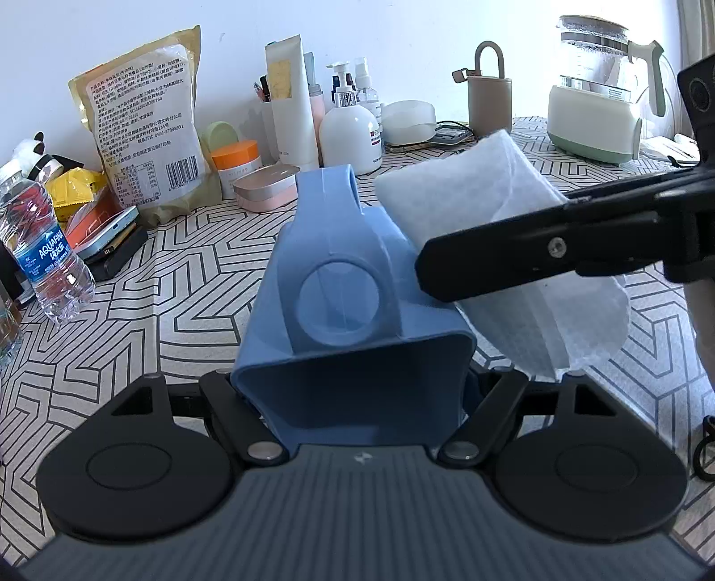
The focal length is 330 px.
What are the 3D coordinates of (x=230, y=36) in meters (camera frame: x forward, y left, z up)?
(0.364, 0.191, 0.355)

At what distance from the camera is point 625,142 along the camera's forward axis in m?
0.345

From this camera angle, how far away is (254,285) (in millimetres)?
231

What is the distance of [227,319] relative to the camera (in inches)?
7.99

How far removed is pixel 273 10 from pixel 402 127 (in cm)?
27.6

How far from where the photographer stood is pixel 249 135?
440 millimetres

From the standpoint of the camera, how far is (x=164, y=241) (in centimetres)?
30.9

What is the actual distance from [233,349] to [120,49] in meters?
0.473

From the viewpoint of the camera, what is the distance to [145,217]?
0.328 meters

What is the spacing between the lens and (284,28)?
39.0cm

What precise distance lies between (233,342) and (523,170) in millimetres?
173

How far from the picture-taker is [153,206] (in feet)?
1.063

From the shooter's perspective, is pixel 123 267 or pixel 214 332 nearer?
pixel 214 332

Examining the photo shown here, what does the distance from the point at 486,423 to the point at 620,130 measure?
1.651 ft

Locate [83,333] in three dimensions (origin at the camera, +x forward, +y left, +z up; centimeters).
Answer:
(20.0, 22.6, -4.3)

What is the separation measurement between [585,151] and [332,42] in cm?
42.2

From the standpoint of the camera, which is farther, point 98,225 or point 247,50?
point 247,50

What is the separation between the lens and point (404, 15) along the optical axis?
441mm

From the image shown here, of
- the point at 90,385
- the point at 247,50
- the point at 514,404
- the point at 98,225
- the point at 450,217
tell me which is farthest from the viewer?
the point at 247,50

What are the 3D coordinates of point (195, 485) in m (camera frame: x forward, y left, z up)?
(0.048, 0.031, -0.038)

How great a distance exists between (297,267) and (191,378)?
13.5 centimetres

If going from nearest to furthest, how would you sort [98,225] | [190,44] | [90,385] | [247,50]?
1. [90,385]
2. [190,44]
3. [98,225]
4. [247,50]

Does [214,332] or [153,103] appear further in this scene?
[153,103]
